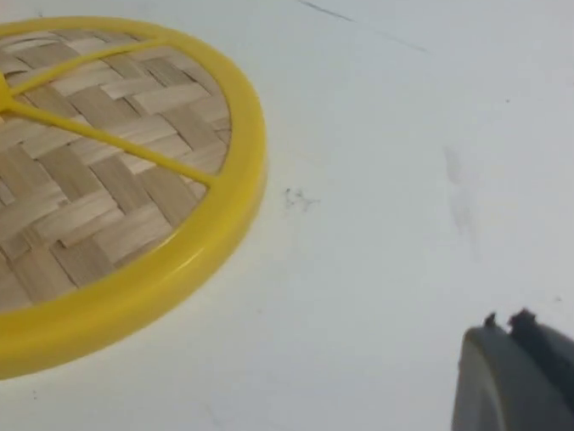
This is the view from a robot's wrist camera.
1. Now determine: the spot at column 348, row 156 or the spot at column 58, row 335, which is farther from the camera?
The spot at column 348, row 156.
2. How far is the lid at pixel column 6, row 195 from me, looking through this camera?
About 28.5 centimetres.
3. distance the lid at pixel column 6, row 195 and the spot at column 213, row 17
About 18.4 centimetres.
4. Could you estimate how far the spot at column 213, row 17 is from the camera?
About 42.3 centimetres.
